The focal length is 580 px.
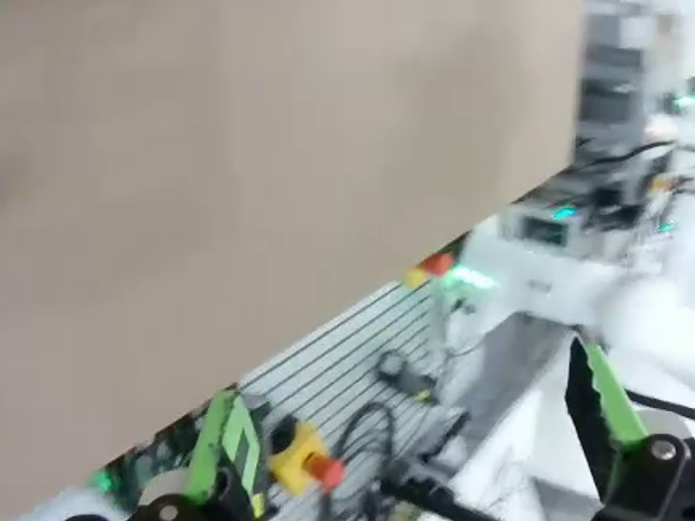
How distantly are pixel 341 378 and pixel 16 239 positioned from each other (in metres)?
0.619

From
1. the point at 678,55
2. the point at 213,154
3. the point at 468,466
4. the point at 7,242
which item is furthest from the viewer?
the point at 678,55

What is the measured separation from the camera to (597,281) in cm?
90.4

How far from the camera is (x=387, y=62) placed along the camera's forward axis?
1.793ft

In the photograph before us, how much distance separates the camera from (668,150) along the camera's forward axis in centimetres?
250.0

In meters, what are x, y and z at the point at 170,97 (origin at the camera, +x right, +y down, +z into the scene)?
(-0.121, -0.109, 0.375)

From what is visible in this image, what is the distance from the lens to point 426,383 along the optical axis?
3.371 feet

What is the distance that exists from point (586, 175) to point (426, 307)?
1.961 meters

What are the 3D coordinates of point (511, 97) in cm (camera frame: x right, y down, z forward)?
(23.2, -23.0, 78.5)

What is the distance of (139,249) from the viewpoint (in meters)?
0.388

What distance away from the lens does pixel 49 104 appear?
309 mm

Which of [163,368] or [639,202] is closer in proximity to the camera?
[163,368]

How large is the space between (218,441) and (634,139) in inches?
104.46

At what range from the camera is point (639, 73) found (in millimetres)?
2211

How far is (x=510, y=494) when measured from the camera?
4.285 ft

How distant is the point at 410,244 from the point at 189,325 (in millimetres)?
306

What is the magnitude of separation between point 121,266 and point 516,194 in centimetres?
66.0

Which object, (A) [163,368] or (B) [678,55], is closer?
(A) [163,368]

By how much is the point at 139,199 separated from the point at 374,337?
0.595 meters

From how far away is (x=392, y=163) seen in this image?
59.9cm

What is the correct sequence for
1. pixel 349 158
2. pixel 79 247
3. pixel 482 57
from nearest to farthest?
pixel 79 247 → pixel 349 158 → pixel 482 57

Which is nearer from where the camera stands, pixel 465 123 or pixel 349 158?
pixel 349 158

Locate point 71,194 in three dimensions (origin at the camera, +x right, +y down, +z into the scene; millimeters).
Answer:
(-173, -40, 338)
